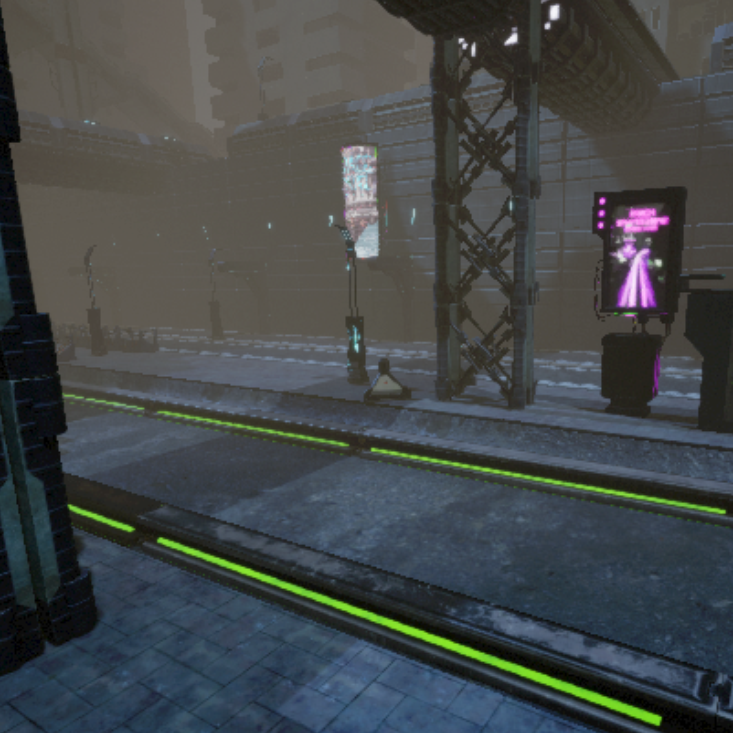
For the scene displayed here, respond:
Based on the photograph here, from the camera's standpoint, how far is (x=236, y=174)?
1657 inches

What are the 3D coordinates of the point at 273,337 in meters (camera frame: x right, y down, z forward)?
(-5.93, -1.80, 40.00)

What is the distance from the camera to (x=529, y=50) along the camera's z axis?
15550 millimetres

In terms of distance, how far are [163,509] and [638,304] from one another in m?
12.7

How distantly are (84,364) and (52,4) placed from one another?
36694 millimetres

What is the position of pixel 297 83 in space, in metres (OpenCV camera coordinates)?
(-5.88, -25.53, 56.06)

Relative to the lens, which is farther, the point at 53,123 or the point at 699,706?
the point at 53,123

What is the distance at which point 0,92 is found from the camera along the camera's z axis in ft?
20.3

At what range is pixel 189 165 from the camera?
45.0m

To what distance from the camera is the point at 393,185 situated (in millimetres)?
34344

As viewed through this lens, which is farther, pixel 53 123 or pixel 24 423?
pixel 53 123

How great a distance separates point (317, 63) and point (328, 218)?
2451cm

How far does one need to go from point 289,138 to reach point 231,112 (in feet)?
86.4

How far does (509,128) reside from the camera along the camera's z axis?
1702 cm

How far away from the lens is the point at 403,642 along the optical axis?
7802 millimetres

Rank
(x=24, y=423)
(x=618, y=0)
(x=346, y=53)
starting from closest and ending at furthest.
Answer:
(x=24, y=423) < (x=618, y=0) < (x=346, y=53)

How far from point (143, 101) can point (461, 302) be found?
2058 inches

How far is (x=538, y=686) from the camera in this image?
21.9 ft

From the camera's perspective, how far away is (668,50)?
37.6 m

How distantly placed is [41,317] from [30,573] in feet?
9.39

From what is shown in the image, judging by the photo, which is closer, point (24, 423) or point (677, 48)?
point (24, 423)

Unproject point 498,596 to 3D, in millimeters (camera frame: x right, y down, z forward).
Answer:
(2156, 3742, 9060)

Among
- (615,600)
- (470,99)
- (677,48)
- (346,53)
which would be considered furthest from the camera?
(346,53)
